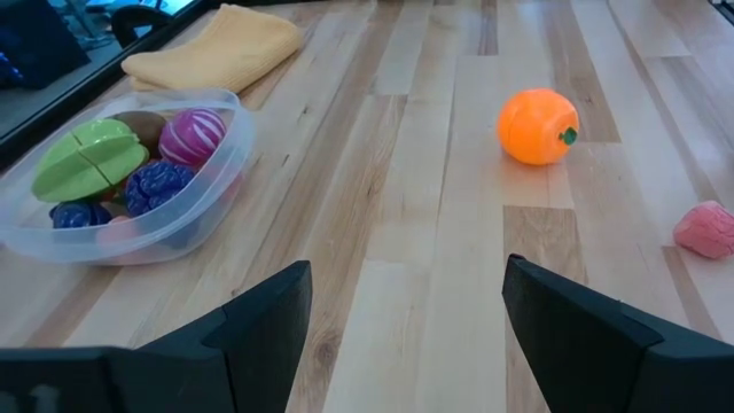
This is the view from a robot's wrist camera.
Input: how much the gripper must go left-right, up-down and front-back for touching the orange toy fruit?
Output: I'd say 11 centimeters right, 3 centimeters up and 17 centimeters forward.
Input: How far does the hand need to go straight ahead to be even with the small pink crinkled toy located at <704, 228>?
Output: 10 centimeters.
Input: how much do we shift the wrist sideways to center the fingers on the small pink crinkled toy located at <704, 228>
Output: Close to 18 centimeters right.
